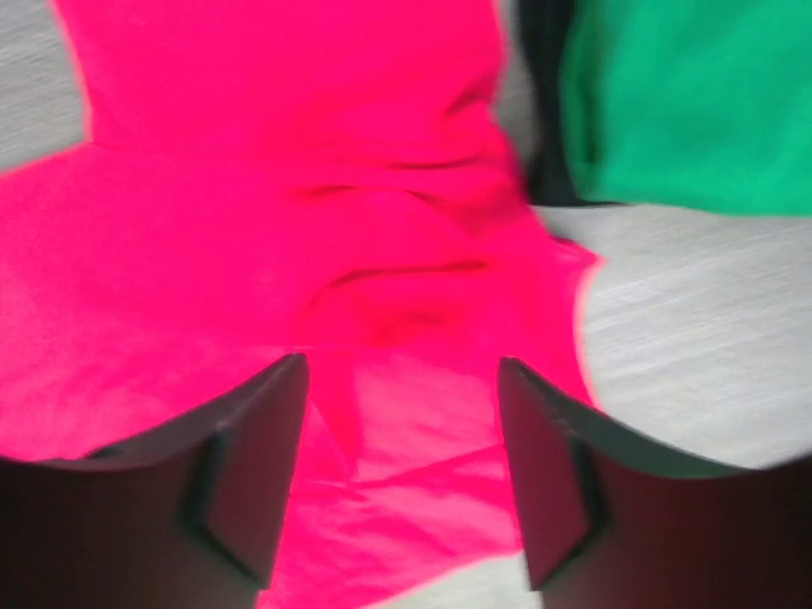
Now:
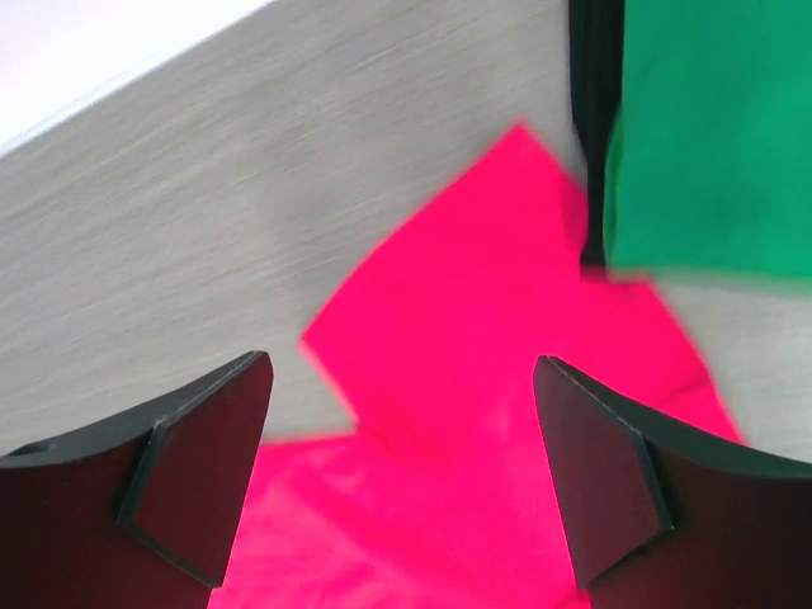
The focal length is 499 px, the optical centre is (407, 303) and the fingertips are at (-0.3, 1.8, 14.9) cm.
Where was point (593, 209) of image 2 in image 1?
[549, 131]
